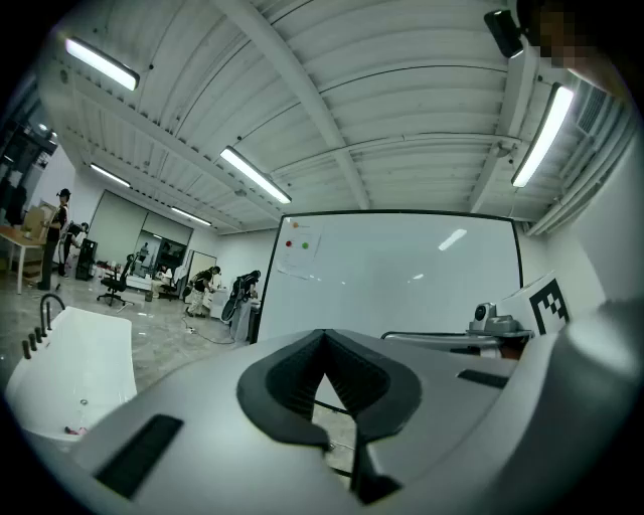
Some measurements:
What's the distance from my viewpoint to the surface at (437, 145)? Measure in feet. Digits only. Answer: 3.9
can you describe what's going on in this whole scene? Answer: it's a wide fisheye view of a bright room with a white ribbed ceiling and long strip lights, with a dark gripper in the foreground. a big framed whiteboard stands in the middle with a few coloured dots on it, and a black and white square marker is off to the right. on the left there's a white basin, and further back you can see people, a desk with boxes and an office chair.
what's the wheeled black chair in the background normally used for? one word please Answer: sitting
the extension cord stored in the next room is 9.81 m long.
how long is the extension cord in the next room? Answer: the extension cord is 9.81 m long.
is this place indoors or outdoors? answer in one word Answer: indoors
I'm checking: the surface at (215, 226) further than 6 ft from the camera? (yes/no) Answer: yes
